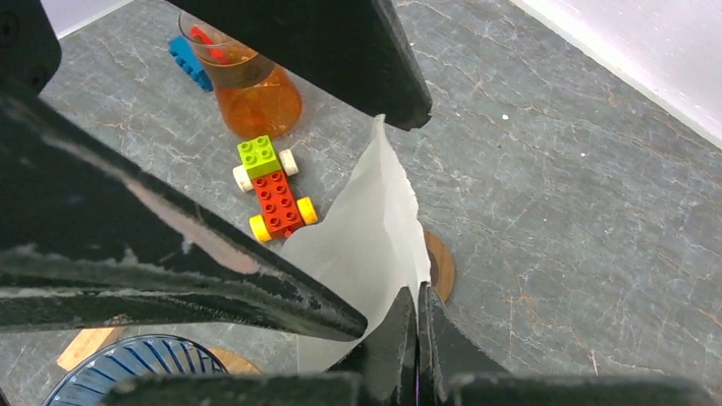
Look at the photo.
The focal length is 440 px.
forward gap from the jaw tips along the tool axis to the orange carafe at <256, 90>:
32.0 centimeters
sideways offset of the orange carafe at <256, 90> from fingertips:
16.8 centimeters to the left
